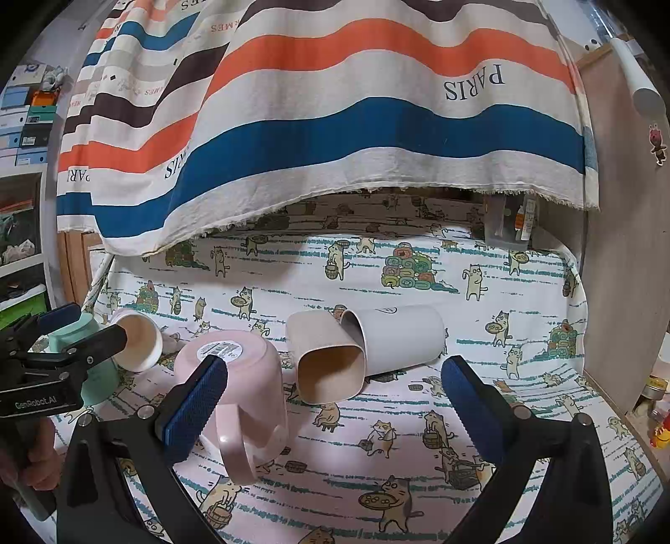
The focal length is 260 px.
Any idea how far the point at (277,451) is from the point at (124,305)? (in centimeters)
50.5 centimeters

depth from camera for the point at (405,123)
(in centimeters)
25.2 centimeters

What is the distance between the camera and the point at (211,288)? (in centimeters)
40.5 centimeters

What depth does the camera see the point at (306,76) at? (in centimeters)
26.2 centimeters

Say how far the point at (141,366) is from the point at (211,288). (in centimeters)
18.4 centimeters

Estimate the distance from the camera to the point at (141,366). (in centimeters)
26.0 centimeters

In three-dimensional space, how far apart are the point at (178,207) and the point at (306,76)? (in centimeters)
24.4 centimeters

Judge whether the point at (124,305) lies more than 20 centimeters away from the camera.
yep

